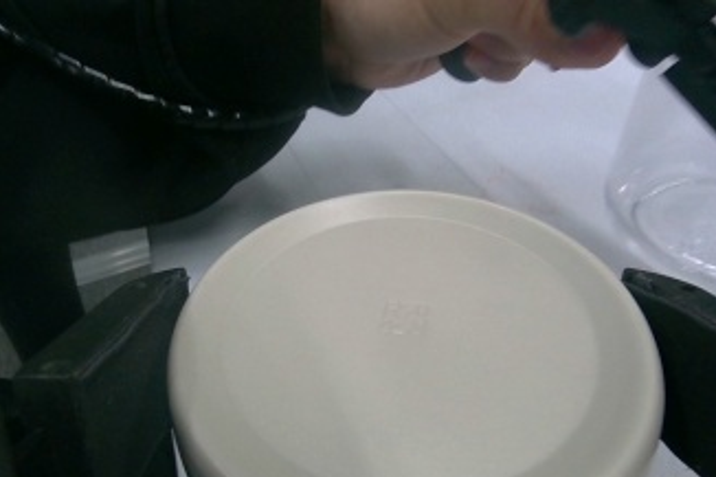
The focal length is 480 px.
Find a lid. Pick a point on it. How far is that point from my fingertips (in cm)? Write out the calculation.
Where the fingertips would meet: pixel (395, 291), depth ≈ 11.2 cm
Lid: pixel (418, 374), depth ≈ 7.2 cm
Ahead = object depth − fingertip depth = 7.2 − 11.2 = -4.0 cm
Right of the fingertips ≈ 0.0 cm
Down from the fingertips ≈ 1.0 cm
Total distance = √(ahead² + right² + down²) = √((-4.0)² + 0.0² + 1.0²) = 4.1 cm
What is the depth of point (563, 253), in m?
0.087
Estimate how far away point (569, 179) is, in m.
0.298
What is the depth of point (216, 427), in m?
0.066
